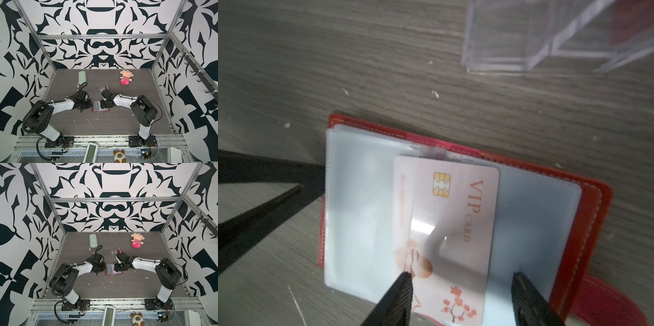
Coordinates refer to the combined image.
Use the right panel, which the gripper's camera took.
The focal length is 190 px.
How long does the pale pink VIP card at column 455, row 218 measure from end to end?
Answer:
Estimated 8.2 centimeters.
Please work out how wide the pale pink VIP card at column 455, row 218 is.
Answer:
Maybe 5.4 centimeters.
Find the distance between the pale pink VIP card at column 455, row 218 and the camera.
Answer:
9.6 centimeters.
